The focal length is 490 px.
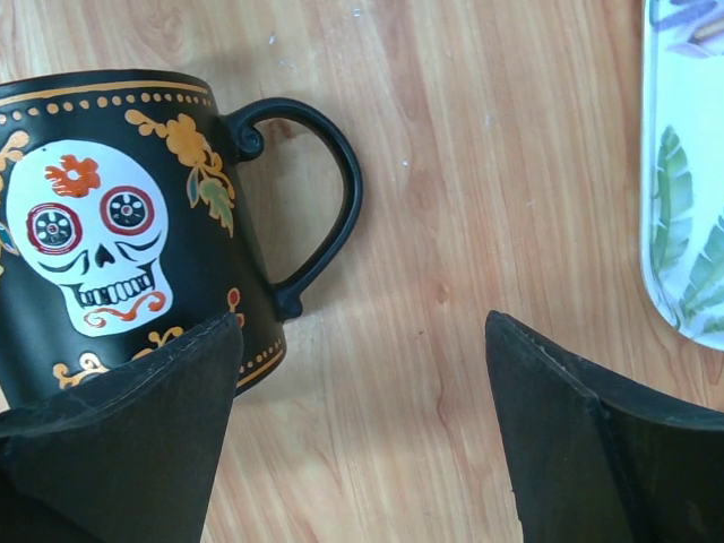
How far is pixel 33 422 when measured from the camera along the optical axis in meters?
0.068

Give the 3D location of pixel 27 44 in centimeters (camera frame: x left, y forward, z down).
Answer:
(16.2, 23.2, -11.0)

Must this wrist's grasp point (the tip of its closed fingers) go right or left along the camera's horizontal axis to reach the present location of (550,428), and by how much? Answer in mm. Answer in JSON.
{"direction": "right", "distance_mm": 42}

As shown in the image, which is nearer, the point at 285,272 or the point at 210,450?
the point at 210,450

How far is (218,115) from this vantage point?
0.592 ft

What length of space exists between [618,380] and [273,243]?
0.575ft

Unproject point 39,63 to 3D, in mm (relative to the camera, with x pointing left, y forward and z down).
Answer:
(157, 234, -101)

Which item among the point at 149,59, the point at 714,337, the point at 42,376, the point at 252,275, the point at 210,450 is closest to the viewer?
the point at 210,450

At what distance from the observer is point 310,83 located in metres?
0.220

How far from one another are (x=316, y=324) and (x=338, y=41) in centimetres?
13.2

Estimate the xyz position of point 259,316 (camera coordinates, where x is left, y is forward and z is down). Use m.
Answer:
(0.038, 0.181, 0.017)

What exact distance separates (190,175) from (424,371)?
5.68 inches

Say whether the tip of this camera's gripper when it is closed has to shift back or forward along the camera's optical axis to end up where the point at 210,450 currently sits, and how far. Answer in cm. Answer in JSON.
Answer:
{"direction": "back", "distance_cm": 2.8}

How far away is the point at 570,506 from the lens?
0.086 meters

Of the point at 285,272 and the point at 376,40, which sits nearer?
the point at 376,40

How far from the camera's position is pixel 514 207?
0.220 m

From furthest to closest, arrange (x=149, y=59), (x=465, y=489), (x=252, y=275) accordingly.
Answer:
1. (x=465, y=489)
2. (x=149, y=59)
3. (x=252, y=275)

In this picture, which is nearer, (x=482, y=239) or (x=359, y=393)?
(x=482, y=239)

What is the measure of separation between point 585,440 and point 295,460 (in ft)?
0.676

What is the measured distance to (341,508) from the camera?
261mm

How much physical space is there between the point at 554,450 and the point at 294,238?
16.7cm

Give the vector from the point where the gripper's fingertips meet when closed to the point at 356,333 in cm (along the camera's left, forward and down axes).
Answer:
(-0.3, 9.2, 1.3)

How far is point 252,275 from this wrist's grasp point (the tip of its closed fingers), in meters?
0.050

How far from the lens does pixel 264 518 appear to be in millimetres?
268

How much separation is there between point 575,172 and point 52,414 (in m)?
0.210

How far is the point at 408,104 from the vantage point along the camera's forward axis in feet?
0.712

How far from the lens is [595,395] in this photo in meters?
0.082
